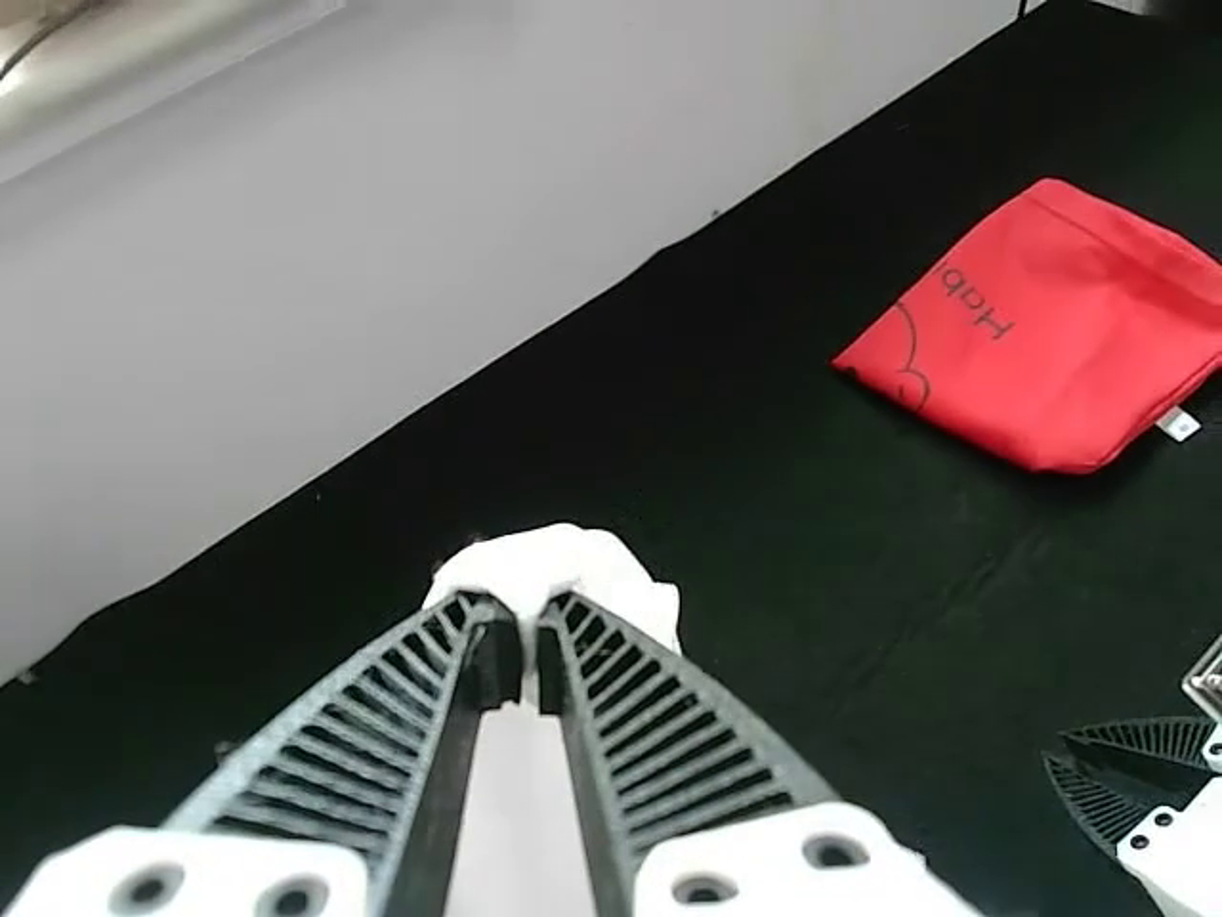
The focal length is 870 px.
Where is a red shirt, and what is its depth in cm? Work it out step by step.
Pixel: (1041, 344)
Edge pixels: (937, 261), (1180, 402)
Apparent size = √((1180 − 937)² + (402 − 261)²) = 281 px
Actual size ≈ 17.2 cm
Depth = focal length × actual size / apparent size = 870 × 17.2 / 281 = 53.3 cm
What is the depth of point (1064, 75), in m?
0.741
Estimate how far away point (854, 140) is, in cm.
75.0
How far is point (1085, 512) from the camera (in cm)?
45.5
